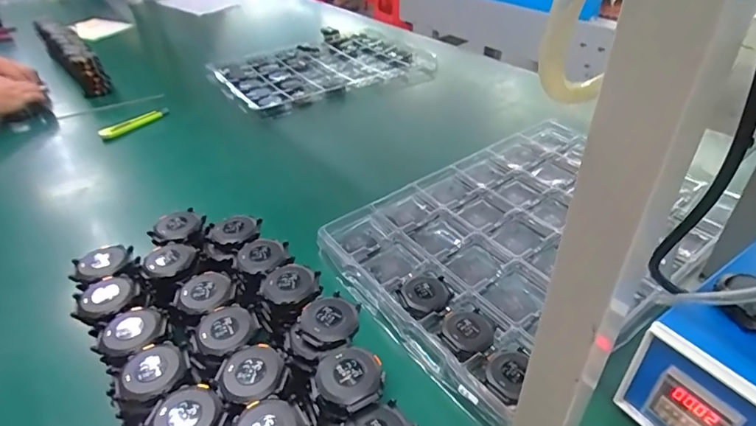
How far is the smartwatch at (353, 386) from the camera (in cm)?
34.7
